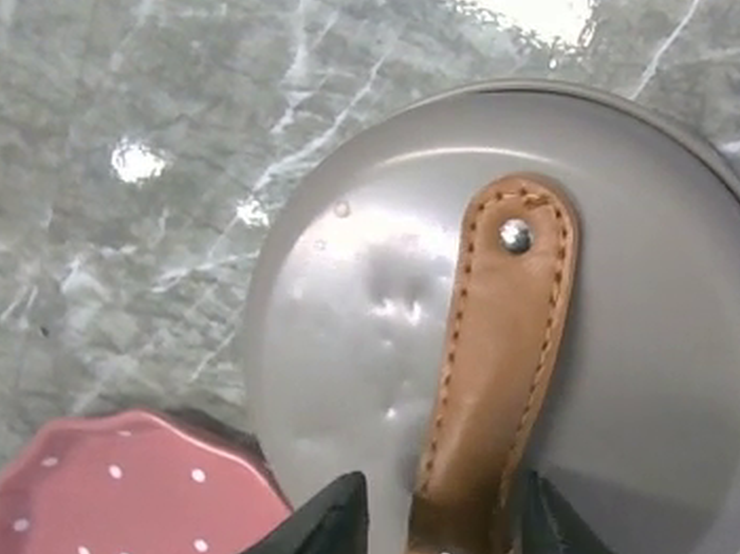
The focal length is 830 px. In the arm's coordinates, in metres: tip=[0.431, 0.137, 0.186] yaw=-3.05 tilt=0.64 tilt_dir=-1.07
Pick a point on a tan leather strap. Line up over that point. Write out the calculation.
Tan leather strap: at (512, 294)
Spot straight below the gripper: (440, 493)
Error right in the image: about 0.012 m
Error up in the image: about 0.036 m
Image right, in the arm's axes = (cos(yaw), sin(yaw)) = (cos(-3.05), sin(-3.05)) = (-0.996, -0.091)
Image up, in the arm's axes = (-sin(yaw), cos(yaw)) = (0.091, -0.996)
Move = error right * image right + error up * image up = 0.012 * (-0.996, -0.091) + 0.036 * (0.091, -0.996) = (-0.009, -0.037) m
New position = tip + move = (0.431, 0.137) + (-0.009, -0.037) = (0.422, 0.100) m
Length of the move = sqrt((-0.009)^2 + (-0.037)^2) = 0.038 m
Lined up before the move (within 0.02 m)? 0.038 >= 0.02, so no
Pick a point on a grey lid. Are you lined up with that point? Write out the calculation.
Grey lid: at (669, 421)
Spot straight below the gripper: (440, 493)
Error right in the image: about 0.038 m
Error up in the image: about 0.015 m
Image right, in the arm's axes = (cos(yaw), sin(yaw)) = (cos(-3.05), sin(-3.05)) = (-0.996, -0.091)
Image up, in the arm's axes = (-sin(yaw), cos(yaw)) = (0.091, -0.996)
Move = error right * image right + error up * image up = 0.038 * (-0.996, -0.091) + 0.015 * (0.091, -0.996) = (-0.036, -0.018) m
New position = tip + move = (0.431, 0.137) + (-0.036, -0.018) = (0.395, 0.119) m
Length of the move = sqrt((-0.036)^2 + (-0.018)^2) = 0.040 m
Lined up (within 0.02 m)? 0.040 >= 0.02, so no
